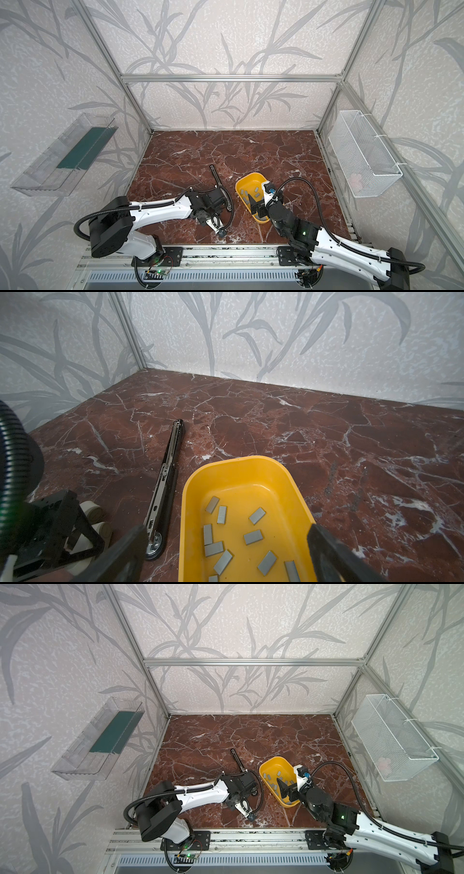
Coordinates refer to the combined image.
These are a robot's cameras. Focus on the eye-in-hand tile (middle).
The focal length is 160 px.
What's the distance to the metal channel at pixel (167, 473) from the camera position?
Depth: 31.6cm.
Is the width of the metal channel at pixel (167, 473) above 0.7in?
Yes.
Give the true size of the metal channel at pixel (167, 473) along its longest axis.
It measures roughly 27.5cm.
